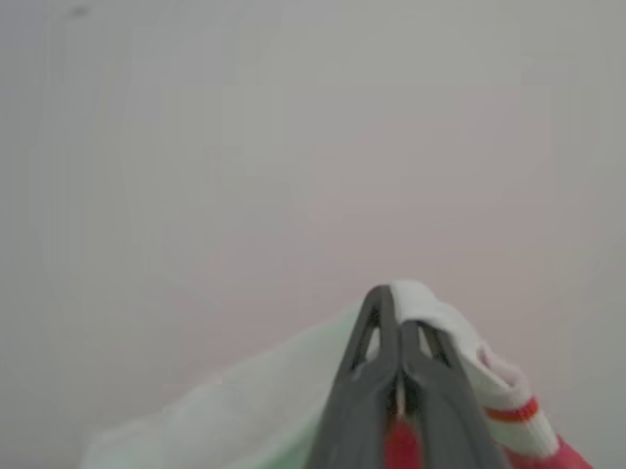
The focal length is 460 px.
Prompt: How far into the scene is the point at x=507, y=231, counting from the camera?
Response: around 32.2cm

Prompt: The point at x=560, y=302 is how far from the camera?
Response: around 31.8cm

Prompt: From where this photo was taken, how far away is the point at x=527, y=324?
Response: around 32.0cm

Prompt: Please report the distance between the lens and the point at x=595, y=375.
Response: around 32.6cm

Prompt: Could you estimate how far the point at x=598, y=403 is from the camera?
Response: around 33.4cm

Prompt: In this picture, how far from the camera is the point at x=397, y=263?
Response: around 33.3cm

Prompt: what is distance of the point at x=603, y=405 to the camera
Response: around 33.5cm

